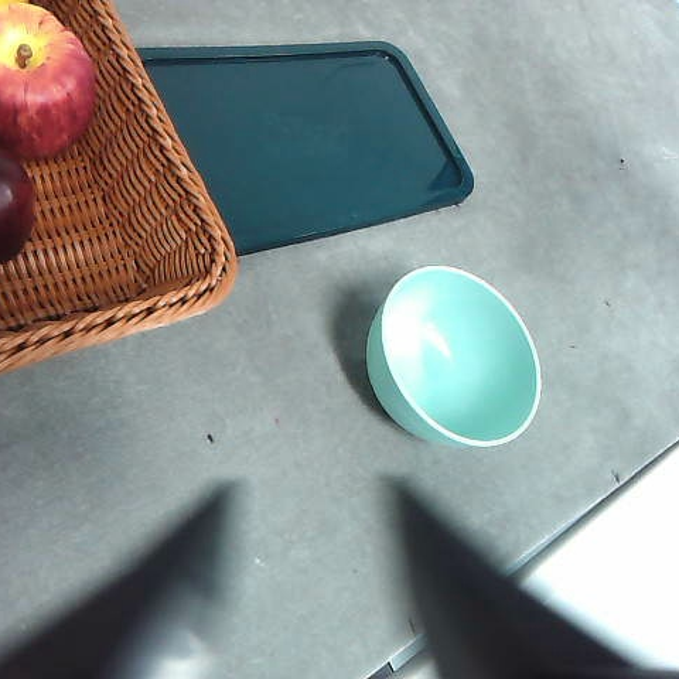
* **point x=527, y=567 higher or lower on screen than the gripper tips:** lower
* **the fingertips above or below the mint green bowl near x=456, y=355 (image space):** below
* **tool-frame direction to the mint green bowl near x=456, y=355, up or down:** down
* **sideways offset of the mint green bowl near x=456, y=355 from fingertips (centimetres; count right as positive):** 10.3
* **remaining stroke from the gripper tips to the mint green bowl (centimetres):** 33.0
